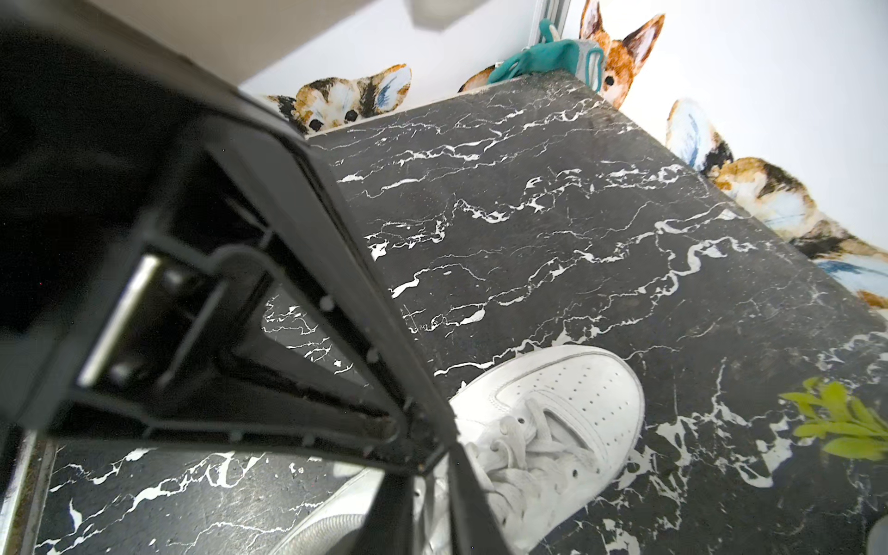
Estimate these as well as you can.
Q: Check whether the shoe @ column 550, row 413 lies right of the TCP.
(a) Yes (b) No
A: (a) Yes
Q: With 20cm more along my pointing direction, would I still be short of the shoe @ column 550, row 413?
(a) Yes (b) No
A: (b) No
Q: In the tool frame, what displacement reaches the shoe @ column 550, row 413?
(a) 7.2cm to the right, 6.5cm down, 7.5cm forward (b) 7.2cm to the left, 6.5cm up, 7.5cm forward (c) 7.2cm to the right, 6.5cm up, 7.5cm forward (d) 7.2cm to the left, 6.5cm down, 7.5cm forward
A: (a) 7.2cm to the right, 6.5cm down, 7.5cm forward
